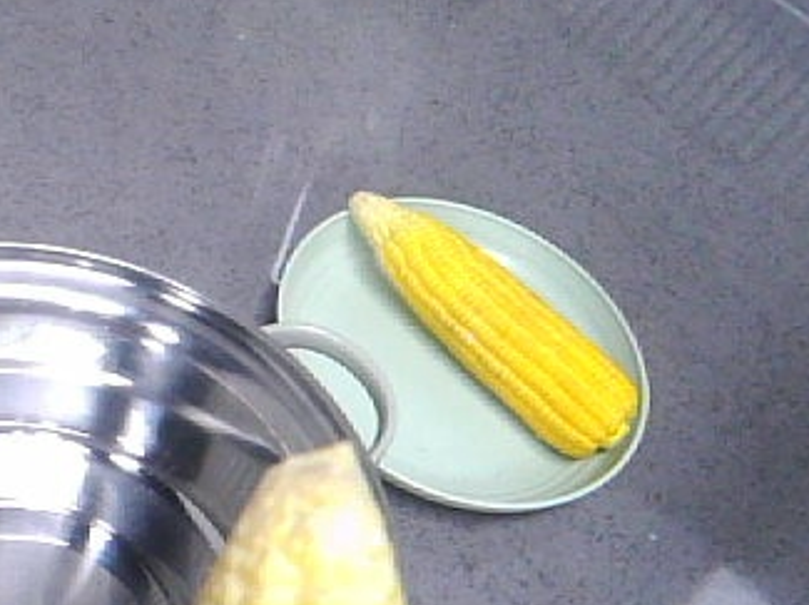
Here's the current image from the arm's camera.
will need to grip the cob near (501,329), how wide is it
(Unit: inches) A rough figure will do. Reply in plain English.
Side to side, the width of the cob near (501,329) is about 2 inches.
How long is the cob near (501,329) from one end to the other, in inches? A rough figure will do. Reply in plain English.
At its longest, the cob near (501,329) measures roughly 7 inches.
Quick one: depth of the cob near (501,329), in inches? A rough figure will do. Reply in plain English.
The z-distance from the camera to the cob near (501,329) is 24 inches.
